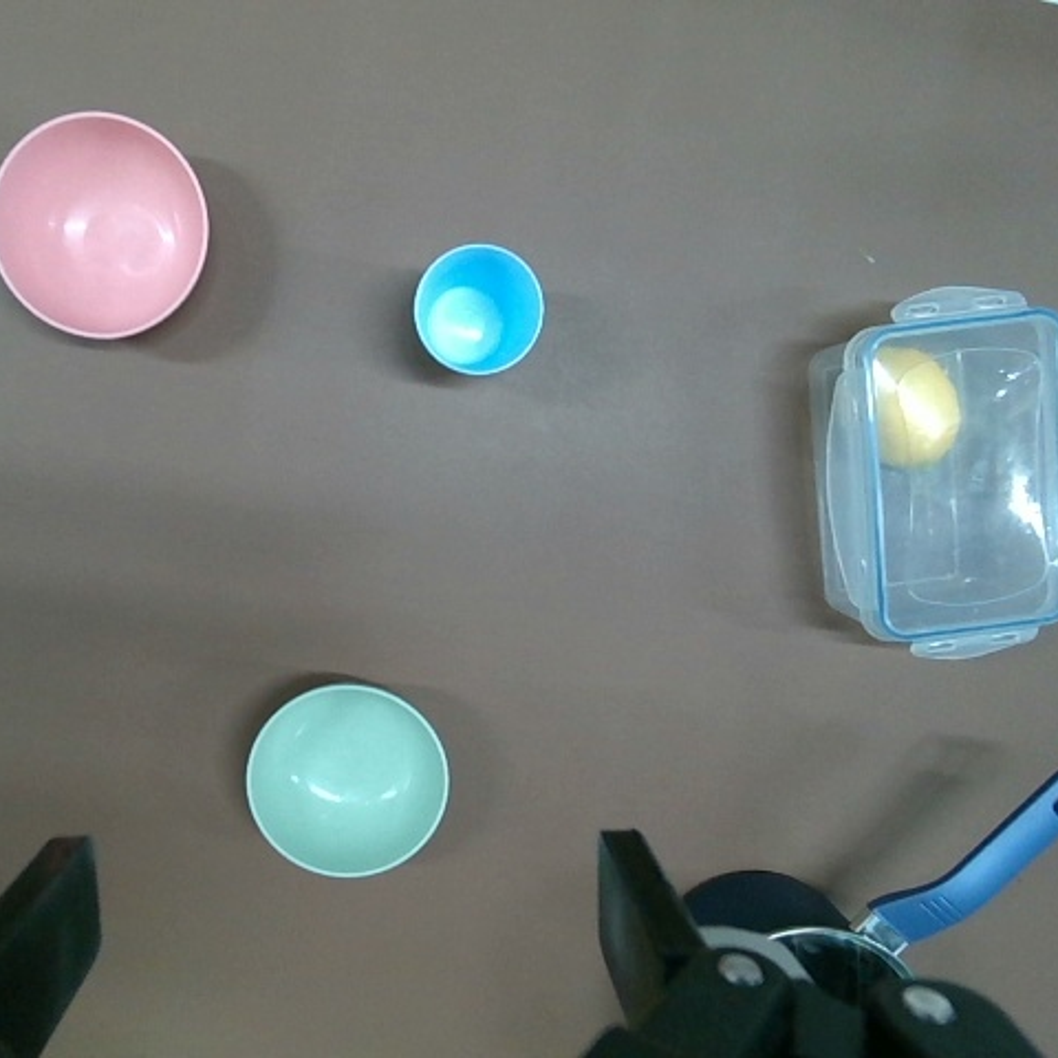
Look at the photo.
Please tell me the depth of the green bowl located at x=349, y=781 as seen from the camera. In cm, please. Approx. 61.5 cm.
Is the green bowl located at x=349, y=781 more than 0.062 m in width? Yes.
